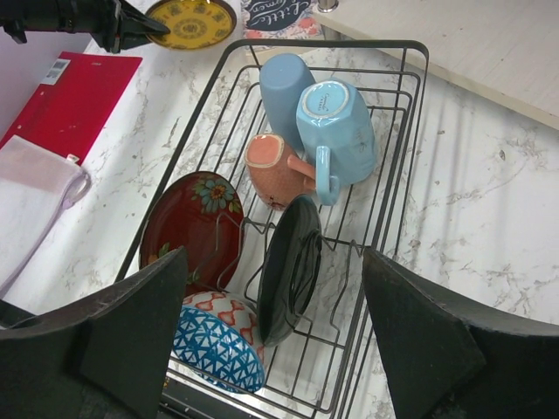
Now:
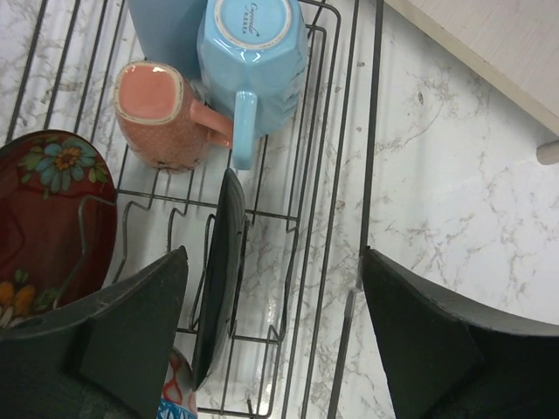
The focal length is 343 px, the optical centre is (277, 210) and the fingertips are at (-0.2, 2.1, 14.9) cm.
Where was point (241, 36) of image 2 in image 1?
[317, 111]
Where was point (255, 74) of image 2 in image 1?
[325, 133]
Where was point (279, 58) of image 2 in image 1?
[340, 122]
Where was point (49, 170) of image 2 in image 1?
[206, 197]
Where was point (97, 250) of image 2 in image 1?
[226, 254]
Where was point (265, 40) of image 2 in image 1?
[330, 112]
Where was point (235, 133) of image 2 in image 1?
[316, 175]
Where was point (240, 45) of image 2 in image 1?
[315, 116]
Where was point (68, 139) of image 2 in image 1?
[219, 179]
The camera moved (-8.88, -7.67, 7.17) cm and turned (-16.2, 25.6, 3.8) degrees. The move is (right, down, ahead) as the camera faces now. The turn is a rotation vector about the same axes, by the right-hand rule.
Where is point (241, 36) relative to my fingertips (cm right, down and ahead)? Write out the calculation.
In image 1: (317, 111)
Lens distortion: small
With the camera's turn undone = (317, 111) rotated by (16.2, -25.6, -3.8) degrees = (140, -16)
Shift in x = 140 - 241 = -101 px
Pixels from centre = 140 - 277 = -137 px
Depth = (focal length * move right - pixels from centre * move ahead) / shift = (343 * (-8.88) - (-137) * 7.17) / (-101) = (-3045.84 - (-982.29)) / (-101) = -2063.55 / (-101) = 20.4 cm
Right of the camera = (x - centre x) * depth / focal length = (241 - 277) * 20.4 / 343 = -2.1 cm
Down from the camera = (y - centre y) * depth / focal length = (36 - 210) * 20.4 / 343 = -10.3 cm
Offset = (right, down, depth) - fingertips = (-2.1, -10.3, 20.4) - (-0.2, 2.1, 14.9) = (-1.9, -12.4, 5.5) cm
If I closed now, would that point be between the fingertips? no
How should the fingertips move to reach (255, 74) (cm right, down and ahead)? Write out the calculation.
In image 1: (325, 133)
Lens distortion: small
With the camera's turn undone = (325, 133) rotated by (16.2, -25.6, -3.8) degrees = (153, 15)
Shift in x = 153 - 255 = -102 px
Pixels from centre = 153 - 277 = -124 px
Depth = (focal length * move right - pixels from centre * move ahead) / shift = (343 * (-8.88) - (-124) * 7.17) / (-102) = (-3045.84 - (-889.08)) / (-102) = -2156.76 / (-102) = 21.1 cm
Right of the camera = (x - centre x) * depth / focal length = (255 - 277) * 21.1 / 343 = -1.4 cm
Down from the camera = (y - centre y) * depth / focal length = (74 - 210) * 21.1 / 343 = -8.4 cm
Offset = (right, down, depth) - fingertips = (-1.4, -8.4, 21.1) - (-0.2, 2.1, 14.9) = (-1.2, -10.5, 6.2) cm
If I closed now, would that point be between the fingertips? no
